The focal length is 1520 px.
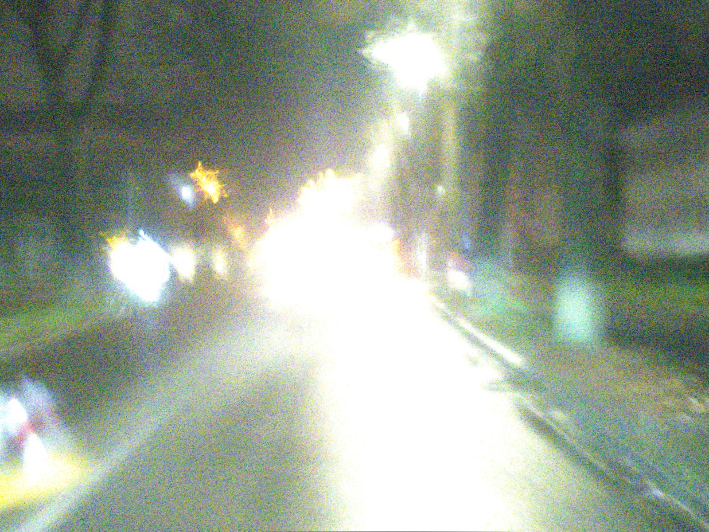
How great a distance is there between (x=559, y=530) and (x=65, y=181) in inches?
990

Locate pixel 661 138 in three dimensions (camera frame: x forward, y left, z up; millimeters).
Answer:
(76240, -15480, 6397)

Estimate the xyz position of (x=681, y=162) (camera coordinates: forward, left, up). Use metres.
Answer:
(71.84, -15.53, 4.89)

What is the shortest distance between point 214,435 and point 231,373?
218 inches

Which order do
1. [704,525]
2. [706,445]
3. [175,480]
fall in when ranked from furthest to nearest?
1. [706,445]
2. [175,480]
3. [704,525]

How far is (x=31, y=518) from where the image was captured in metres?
8.00

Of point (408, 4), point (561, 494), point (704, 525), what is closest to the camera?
point (704, 525)

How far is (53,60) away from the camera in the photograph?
31349 millimetres

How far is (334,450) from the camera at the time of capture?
10525mm

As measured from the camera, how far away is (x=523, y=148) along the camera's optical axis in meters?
28.6

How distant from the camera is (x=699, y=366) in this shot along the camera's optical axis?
15.4 m

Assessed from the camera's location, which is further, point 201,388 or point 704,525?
point 201,388

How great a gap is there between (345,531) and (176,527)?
34.4 inches

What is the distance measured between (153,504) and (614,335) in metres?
10.3

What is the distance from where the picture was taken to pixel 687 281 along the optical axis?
128 ft

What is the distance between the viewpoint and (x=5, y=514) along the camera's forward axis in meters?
7.30

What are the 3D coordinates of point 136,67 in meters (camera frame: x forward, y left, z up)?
(31.97, 4.58, 4.15)

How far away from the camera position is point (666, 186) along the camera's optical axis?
75206mm

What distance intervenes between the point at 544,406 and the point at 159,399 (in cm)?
357

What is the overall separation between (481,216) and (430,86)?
22.7 ft

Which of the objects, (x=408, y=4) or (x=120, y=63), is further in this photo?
(x=408, y=4)

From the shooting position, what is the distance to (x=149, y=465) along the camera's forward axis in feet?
32.7

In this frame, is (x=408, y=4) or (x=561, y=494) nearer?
(x=561, y=494)
